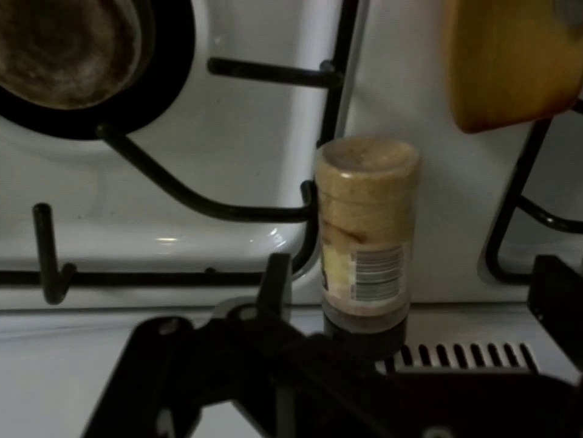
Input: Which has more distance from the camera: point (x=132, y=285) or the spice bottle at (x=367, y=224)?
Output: point (x=132, y=285)
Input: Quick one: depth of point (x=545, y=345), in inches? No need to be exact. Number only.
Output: 10
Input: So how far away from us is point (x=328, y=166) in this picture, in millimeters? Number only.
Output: 178
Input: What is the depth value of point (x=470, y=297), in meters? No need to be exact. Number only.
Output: 0.27
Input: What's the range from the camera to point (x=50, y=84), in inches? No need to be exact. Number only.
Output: 7
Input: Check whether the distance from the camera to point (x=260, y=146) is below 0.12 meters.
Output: No
